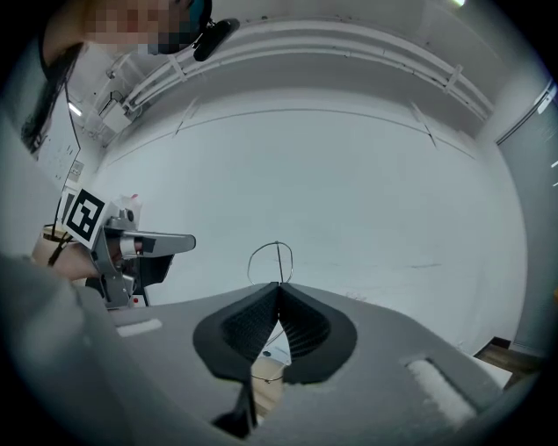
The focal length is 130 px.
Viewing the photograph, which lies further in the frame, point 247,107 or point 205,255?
point 247,107

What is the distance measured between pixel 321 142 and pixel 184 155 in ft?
3.37

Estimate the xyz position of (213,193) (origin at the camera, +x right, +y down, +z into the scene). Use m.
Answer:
(-0.384, -0.173, 0.729)

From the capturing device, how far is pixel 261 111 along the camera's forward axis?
844 mm

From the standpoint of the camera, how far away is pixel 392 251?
1.688 ft

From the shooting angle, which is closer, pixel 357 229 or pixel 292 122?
pixel 357 229

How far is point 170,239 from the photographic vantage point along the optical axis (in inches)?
5.67

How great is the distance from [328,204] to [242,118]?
0.92m

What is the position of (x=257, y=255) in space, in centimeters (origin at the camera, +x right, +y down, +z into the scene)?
(-10.4, 15.2, 61.5)

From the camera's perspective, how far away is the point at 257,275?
0.59 meters

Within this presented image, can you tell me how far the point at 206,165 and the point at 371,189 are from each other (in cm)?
101.8

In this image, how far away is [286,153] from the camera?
72.0cm

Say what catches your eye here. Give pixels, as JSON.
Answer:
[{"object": "glasses", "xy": [279, 262]}]

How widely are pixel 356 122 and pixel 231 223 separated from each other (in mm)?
1052

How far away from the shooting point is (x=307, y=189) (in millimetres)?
651

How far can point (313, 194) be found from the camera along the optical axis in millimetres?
641

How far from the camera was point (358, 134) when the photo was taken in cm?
68.2

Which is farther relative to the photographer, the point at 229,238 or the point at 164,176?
the point at 164,176
